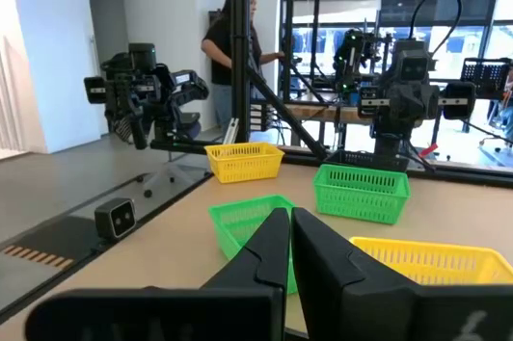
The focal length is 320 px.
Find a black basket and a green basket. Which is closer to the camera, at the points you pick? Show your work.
Black basket: pixel (361, 159), depth ≈ 71.0 cm
Green basket: pixel (363, 194), depth ≈ 49.9 cm
Depths: 49.9 < 71.0
Closer to the camera: green basket
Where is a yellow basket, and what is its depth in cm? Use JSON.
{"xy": [436, 264], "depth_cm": 34.6}
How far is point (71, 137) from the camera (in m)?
3.184
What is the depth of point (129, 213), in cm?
46.9
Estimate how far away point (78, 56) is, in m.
3.144
